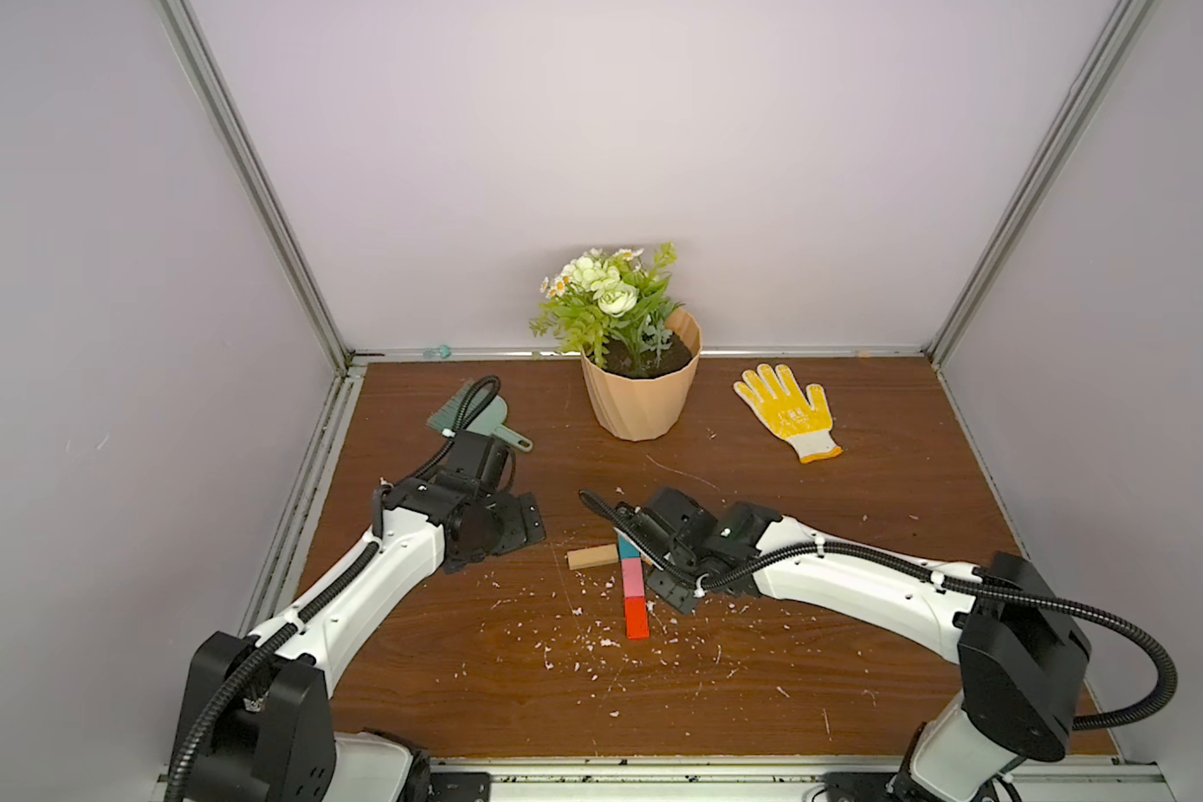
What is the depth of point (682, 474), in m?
1.064
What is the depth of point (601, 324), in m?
0.867
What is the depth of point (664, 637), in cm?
88.1
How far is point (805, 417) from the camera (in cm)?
113.1
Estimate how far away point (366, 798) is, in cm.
59.1
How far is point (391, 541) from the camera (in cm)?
55.5
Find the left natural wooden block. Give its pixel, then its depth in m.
(576, 558), 0.945 m
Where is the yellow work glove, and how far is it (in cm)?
(805, 421), 112.2 cm
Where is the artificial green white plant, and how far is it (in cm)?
(624, 316), 87.5 cm
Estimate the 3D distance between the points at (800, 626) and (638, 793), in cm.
31.3
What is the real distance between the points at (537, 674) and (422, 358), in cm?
68.1
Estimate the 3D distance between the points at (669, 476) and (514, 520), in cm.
35.6
